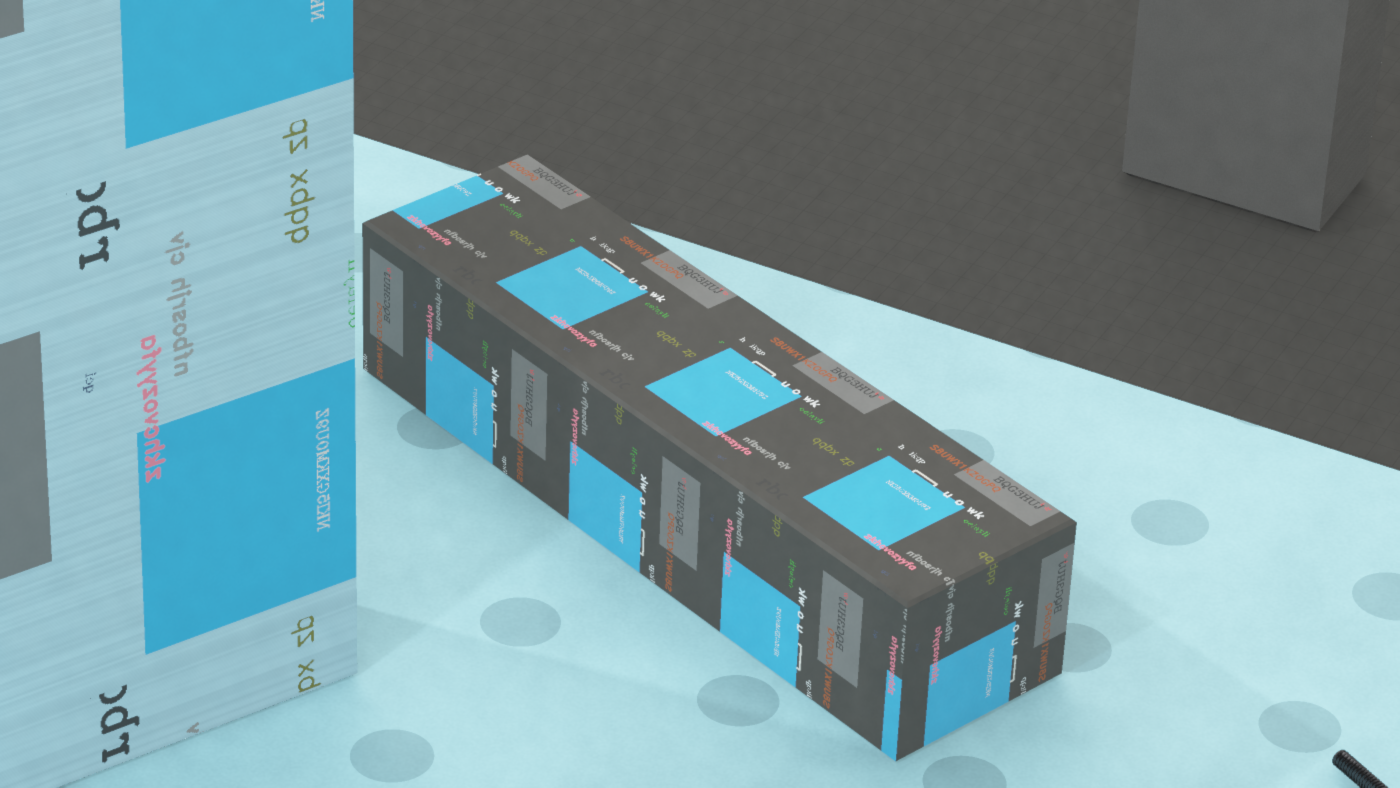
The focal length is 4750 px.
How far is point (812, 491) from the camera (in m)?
0.968
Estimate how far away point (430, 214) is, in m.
1.049
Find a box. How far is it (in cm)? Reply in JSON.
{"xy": [719, 454], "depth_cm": 97.8}
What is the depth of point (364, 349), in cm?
106.5
